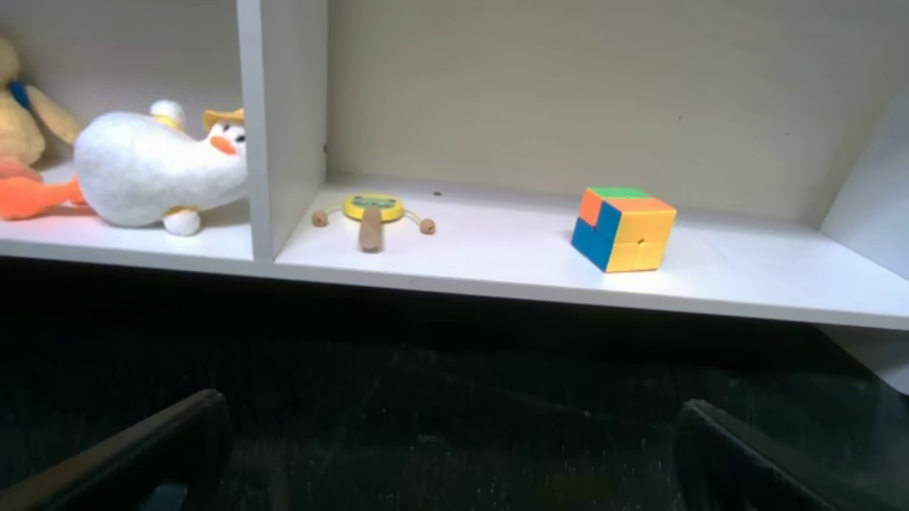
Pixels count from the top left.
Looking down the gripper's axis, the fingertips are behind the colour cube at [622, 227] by 9.8 inches.
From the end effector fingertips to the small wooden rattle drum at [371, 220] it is 11.8 inches.
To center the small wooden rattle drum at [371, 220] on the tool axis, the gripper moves 2.8 inches to the left and 3.2 inches down.
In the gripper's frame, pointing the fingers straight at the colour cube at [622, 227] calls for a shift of 4.9 inches to the right and 2.8 inches down.
